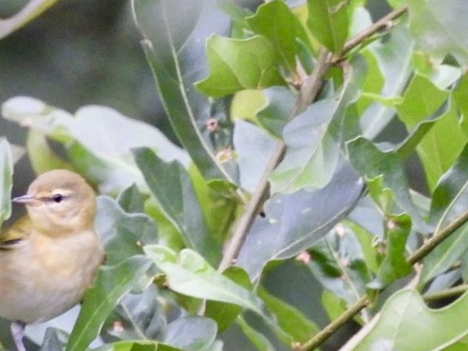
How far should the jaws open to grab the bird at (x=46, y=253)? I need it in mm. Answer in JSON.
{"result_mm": 40}

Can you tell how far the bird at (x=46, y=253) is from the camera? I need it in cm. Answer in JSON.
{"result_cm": 68.9}

